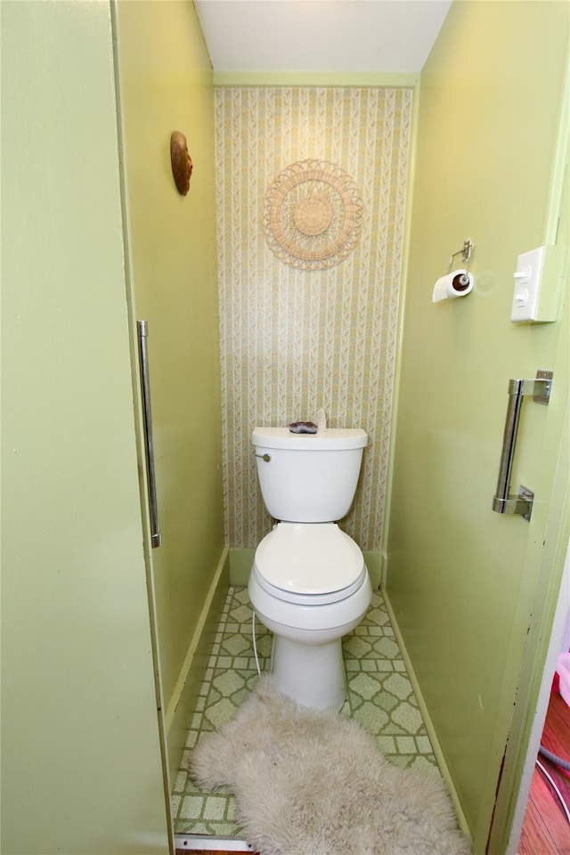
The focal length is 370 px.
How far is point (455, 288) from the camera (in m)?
0.975
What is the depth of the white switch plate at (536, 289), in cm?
63.9
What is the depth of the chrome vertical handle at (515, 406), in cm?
71.0
